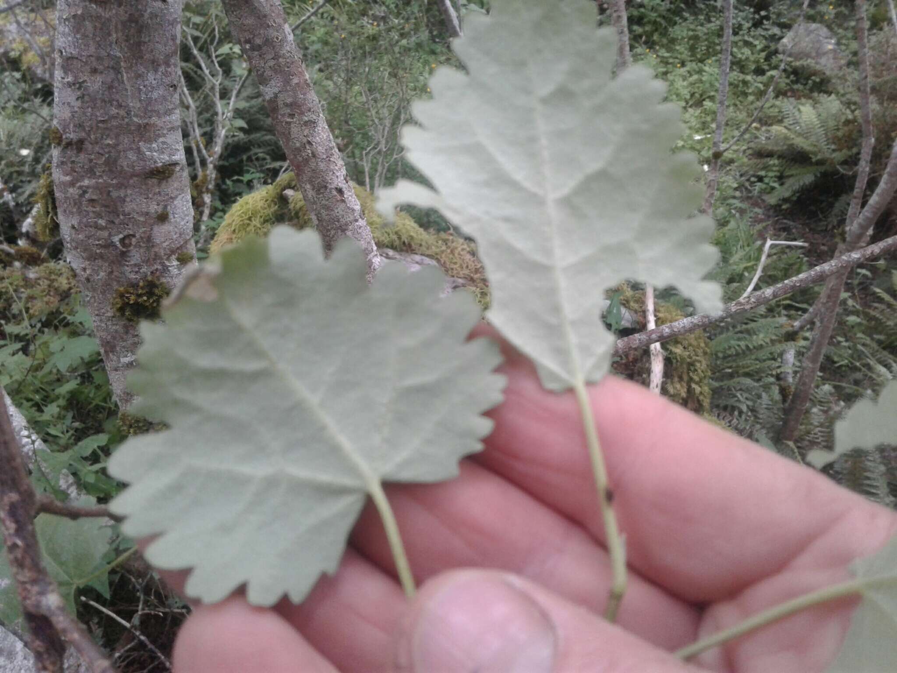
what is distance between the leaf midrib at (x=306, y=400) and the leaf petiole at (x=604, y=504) About 5.6 centimeters.
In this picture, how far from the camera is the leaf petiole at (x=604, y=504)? The depth is 13.5 centimeters.
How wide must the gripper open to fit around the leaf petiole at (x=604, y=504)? About 0.2 centimeters across.
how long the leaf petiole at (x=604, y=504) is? 4.3 centimeters, roughly.
